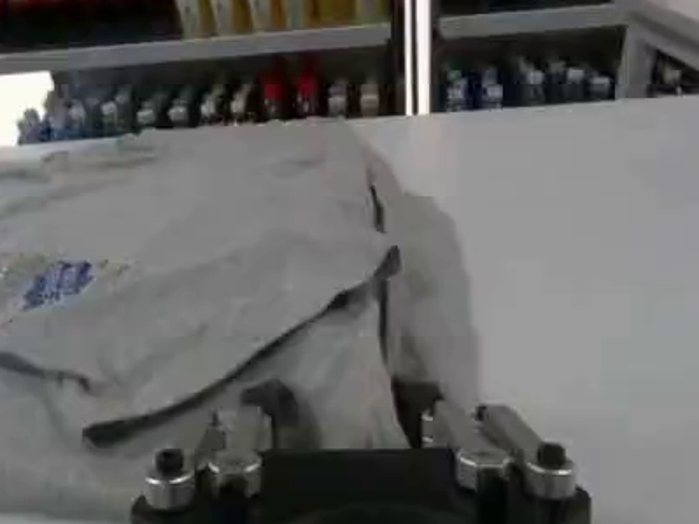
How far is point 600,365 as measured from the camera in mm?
243

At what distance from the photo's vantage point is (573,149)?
0.428 meters

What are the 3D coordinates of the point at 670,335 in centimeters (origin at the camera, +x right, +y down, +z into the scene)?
(14.0, 3.2, 25.7)

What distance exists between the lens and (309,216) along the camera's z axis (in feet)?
1.145

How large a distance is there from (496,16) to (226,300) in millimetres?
1032

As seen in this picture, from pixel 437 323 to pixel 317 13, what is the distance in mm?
1061

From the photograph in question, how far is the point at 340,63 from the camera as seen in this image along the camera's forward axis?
139.2cm

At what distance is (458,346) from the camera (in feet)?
0.849

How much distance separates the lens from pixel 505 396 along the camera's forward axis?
232 millimetres

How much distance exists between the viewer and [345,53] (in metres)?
1.382

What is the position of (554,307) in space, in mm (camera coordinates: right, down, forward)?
(97, 22, 278)

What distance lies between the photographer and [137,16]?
121.2cm

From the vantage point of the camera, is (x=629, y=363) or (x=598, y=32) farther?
(x=598, y=32)

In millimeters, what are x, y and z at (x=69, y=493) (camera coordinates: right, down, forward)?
(-101, 83, 201)

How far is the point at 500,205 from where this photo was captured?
36.6 centimetres

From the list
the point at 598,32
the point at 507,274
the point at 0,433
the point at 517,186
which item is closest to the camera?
the point at 0,433

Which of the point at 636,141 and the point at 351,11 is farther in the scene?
the point at 351,11

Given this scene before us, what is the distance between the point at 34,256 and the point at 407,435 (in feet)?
0.852

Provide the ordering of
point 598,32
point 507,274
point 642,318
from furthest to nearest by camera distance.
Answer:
point 598,32 → point 507,274 → point 642,318

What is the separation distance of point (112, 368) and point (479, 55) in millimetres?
1322

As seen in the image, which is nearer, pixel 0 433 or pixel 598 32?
pixel 0 433

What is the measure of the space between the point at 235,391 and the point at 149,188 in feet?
0.775

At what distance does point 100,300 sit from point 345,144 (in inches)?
8.70
